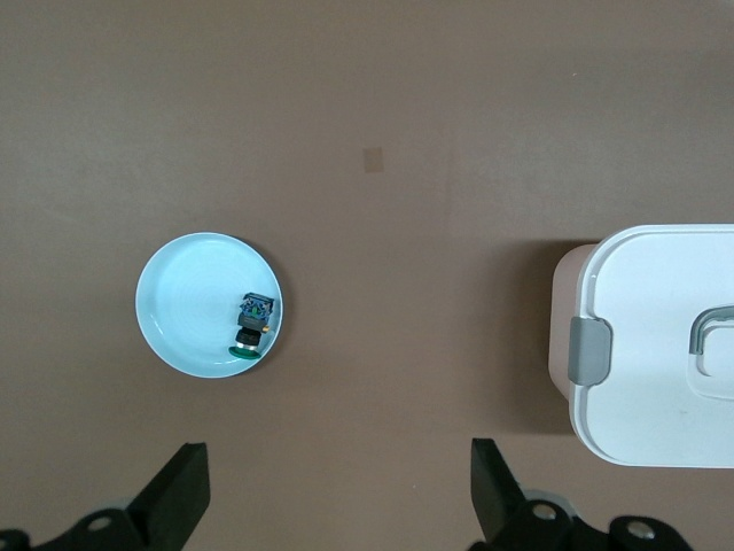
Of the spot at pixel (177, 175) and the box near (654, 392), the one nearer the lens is the box near (654, 392).
